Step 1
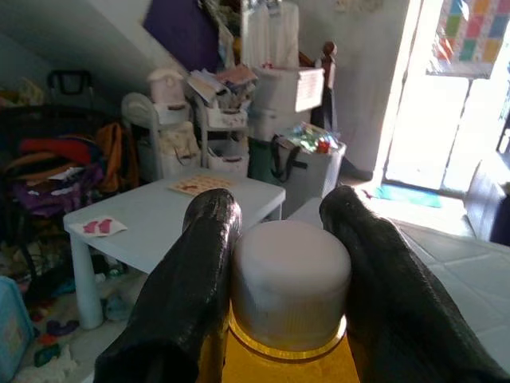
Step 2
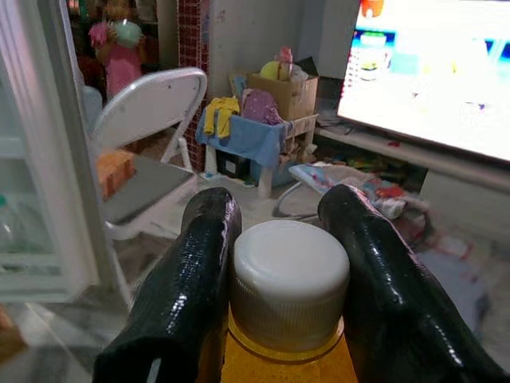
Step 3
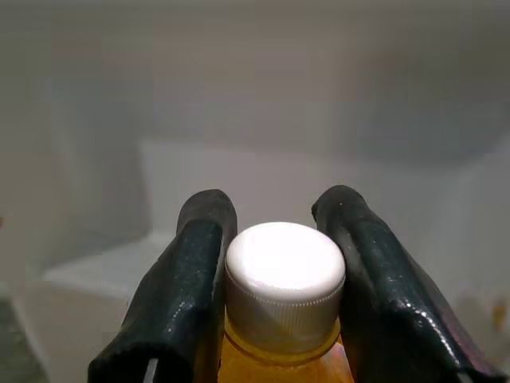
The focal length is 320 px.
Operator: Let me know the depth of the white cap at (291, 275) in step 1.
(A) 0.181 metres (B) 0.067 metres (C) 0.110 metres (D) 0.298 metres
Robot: B
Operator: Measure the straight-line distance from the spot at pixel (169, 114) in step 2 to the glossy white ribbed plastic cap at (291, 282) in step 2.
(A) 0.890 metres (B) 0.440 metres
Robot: A
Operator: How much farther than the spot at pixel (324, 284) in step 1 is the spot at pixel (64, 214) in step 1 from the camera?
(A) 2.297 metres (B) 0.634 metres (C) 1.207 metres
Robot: C
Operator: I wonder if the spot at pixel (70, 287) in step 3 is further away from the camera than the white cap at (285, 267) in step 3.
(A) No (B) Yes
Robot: B
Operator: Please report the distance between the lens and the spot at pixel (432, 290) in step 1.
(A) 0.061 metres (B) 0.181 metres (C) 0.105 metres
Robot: A
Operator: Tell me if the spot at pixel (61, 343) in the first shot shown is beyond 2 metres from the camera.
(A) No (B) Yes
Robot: A
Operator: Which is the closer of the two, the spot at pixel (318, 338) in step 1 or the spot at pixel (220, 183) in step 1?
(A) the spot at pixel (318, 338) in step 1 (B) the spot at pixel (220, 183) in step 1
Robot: A
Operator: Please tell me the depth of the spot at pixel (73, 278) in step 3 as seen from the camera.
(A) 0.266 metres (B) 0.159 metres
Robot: A
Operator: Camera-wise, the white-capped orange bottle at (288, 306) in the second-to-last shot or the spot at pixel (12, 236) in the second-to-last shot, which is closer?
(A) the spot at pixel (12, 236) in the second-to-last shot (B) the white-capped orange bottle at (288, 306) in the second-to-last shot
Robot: B
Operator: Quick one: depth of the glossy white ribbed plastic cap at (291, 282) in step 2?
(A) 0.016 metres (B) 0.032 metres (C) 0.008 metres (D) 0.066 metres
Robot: D
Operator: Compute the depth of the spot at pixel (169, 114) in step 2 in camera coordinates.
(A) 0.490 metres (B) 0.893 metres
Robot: B
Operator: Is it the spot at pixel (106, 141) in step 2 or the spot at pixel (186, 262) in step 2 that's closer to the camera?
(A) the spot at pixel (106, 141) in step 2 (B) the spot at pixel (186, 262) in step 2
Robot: B
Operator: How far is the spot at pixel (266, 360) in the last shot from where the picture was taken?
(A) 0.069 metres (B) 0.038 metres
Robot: A
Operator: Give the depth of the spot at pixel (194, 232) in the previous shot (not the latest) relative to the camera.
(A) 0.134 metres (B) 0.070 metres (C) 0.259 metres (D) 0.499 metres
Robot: B
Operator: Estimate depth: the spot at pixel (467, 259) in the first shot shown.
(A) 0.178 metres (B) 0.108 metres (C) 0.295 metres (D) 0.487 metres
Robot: D
